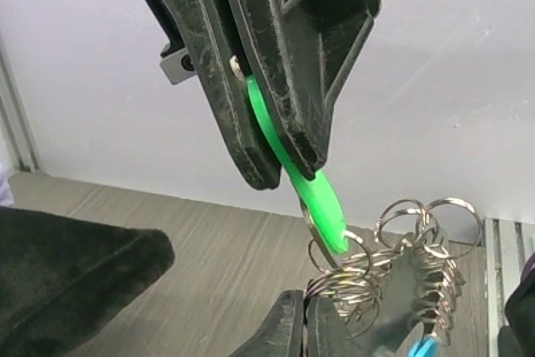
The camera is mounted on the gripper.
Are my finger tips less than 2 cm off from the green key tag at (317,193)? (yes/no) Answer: no
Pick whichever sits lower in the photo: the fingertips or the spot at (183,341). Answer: the spot at (183,341)
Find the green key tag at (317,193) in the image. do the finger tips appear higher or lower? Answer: lower
